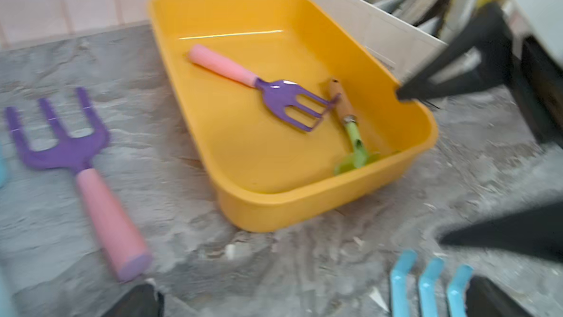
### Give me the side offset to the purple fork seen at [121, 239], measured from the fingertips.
My estimate is 14.2 cm to the left.

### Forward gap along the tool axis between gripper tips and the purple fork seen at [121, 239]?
Something like 11.1 cm.

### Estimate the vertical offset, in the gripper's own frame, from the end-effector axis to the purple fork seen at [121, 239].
Go 10.0 cm down.

